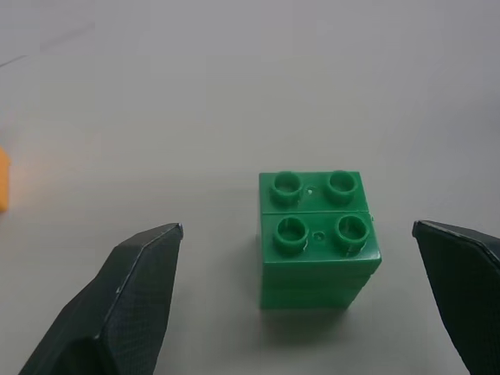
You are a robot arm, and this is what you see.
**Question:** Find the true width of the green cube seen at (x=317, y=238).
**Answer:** 3cm

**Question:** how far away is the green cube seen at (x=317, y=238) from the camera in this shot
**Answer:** 9cm

